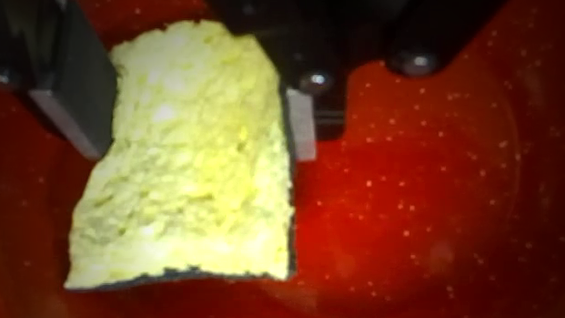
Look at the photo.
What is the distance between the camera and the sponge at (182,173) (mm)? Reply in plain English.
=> That's 158mm.
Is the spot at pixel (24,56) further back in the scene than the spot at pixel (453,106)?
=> no
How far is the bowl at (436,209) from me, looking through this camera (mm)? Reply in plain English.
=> 178mm.
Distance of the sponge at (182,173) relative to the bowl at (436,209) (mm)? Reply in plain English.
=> Roughly 69mm in a straight line.
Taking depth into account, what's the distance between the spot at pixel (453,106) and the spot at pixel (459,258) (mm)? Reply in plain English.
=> Just about 43mm.
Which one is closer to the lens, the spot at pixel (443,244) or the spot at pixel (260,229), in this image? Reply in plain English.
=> The spot at pixel (260,229) is the nearer one.
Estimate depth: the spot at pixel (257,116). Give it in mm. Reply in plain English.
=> It's 160mm away.
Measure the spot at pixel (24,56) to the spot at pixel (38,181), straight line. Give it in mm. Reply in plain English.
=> 59mm
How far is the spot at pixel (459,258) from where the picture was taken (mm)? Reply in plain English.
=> Looks like 173mm.
